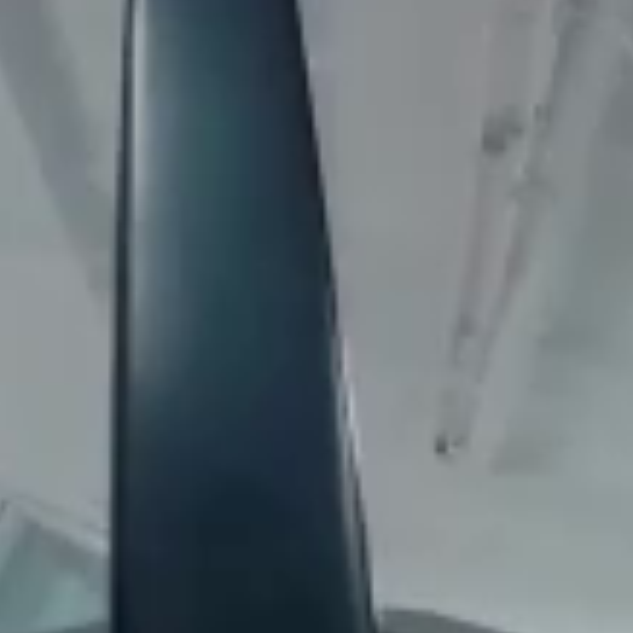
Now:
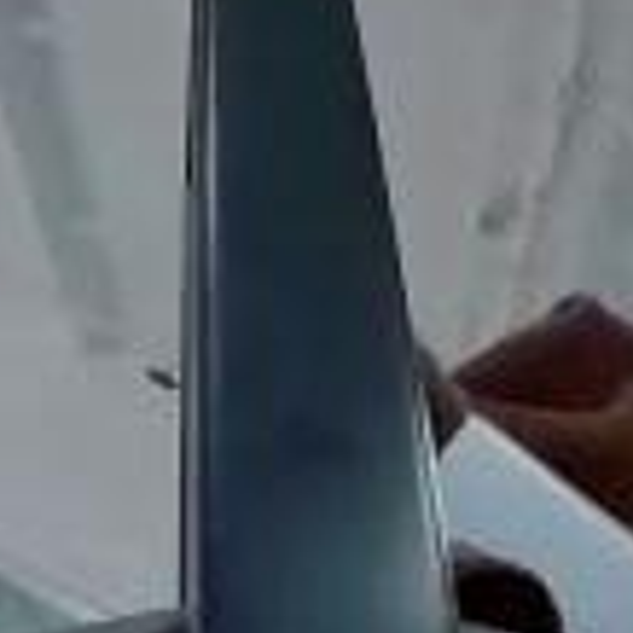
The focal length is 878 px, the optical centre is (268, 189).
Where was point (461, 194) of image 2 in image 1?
[460, 115]
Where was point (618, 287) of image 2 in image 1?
[622, 202]
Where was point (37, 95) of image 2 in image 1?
[30, 43]
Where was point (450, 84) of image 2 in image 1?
[444, 6]
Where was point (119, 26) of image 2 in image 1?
out of view
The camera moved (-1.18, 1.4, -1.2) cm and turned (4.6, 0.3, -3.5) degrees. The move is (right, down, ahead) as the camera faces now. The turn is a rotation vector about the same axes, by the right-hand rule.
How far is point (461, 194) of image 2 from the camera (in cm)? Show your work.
Match in image 1: (460, 115)
Lens distortion: small
With the camera's turn undone = (460, 115) rotated by (-4.6, -0.3, 3.5) degrees = (457, 197)
Disparity in x = 457 - 461 = -4 px, too small to triangulate
Depth ≈ 359.4 cm
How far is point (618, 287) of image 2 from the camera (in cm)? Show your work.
Match in image 1: (622, 202)
Lens distortion: too large to triangulate
Depth ≈ 351.1 cm
